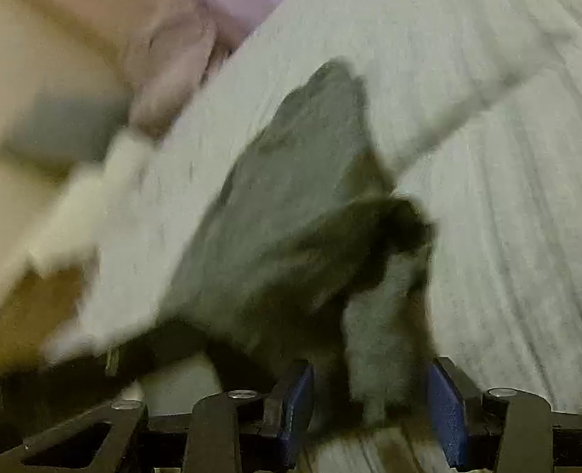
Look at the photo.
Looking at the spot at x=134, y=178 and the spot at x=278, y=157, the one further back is the spot at x=134, y=178.
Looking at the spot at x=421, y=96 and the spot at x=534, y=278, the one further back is the spot at x=421, y=96.
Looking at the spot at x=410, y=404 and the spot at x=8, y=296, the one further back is the spot at x=8, y=296.
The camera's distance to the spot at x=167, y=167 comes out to 46.1 in.
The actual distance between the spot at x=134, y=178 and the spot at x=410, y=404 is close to 58.3 in.
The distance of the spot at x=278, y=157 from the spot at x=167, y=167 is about 32.2 in.
